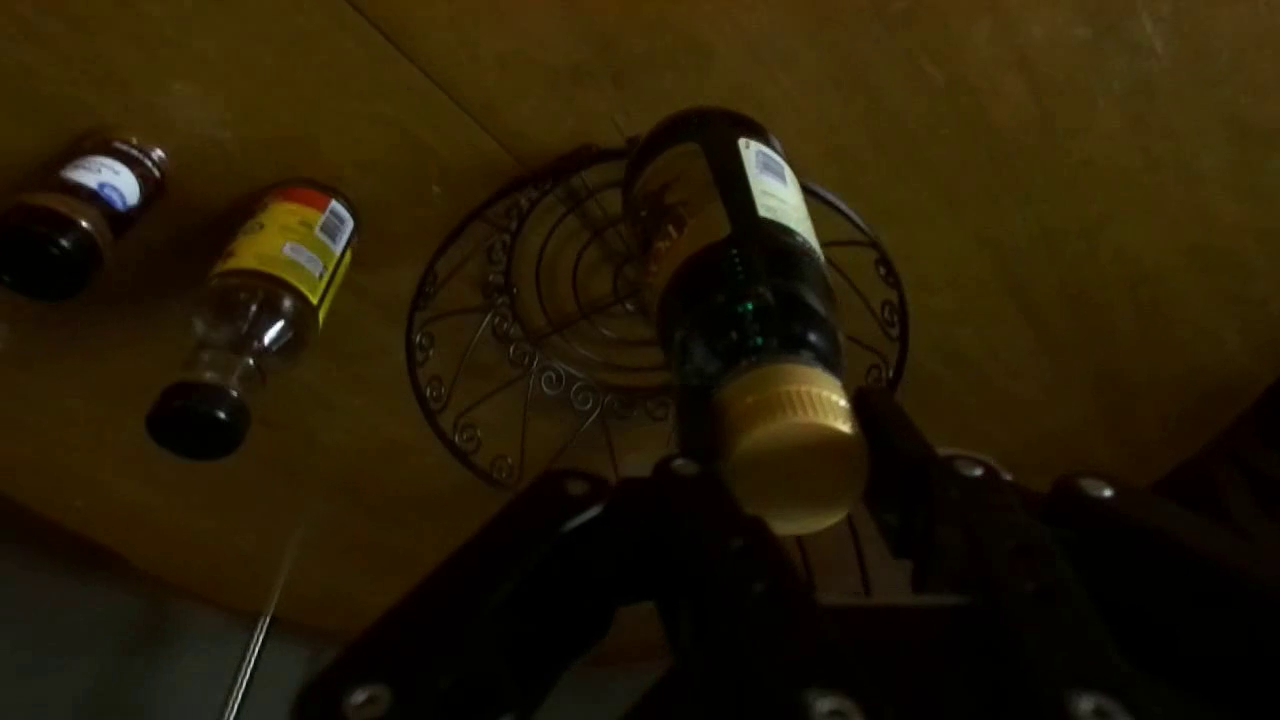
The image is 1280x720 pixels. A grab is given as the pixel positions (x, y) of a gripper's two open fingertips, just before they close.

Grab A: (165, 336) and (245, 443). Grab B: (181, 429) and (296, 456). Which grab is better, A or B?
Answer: A

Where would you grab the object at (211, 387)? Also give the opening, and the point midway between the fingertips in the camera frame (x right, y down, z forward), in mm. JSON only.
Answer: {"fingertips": [[151, 356], [285, 407]], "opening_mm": 62, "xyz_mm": [-207, 10, 358]}

